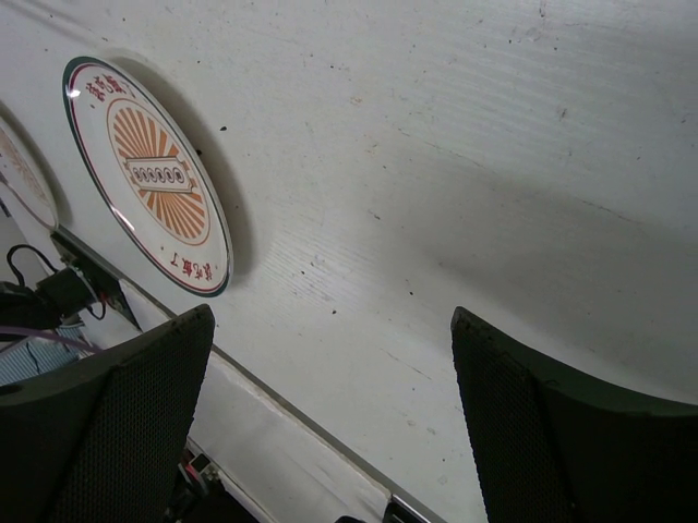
<question>How far should you strafe to line up with the plate at pixel [148, 174]?</question>
<answer>Left 143 millimeters.</answer>
<question>The plate at pixel [148, 174] — how far ahead of the fingertips along the approach axis?</question>
<answer>About 169 millimeters.</answer>
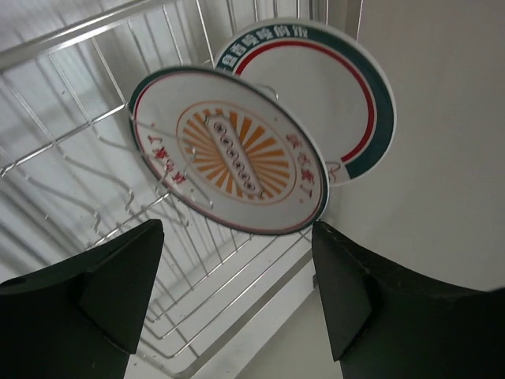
<question>How far should you strafe to line up with the rack at pixel [77, 185]?</question>
<answer>Left 152 millimeters.</answer>
<question>The plate at pixel [325, 78] — how far ahead of the fingertips along the approach axis?</question>
<answer>About 164 millimeters.</answer>
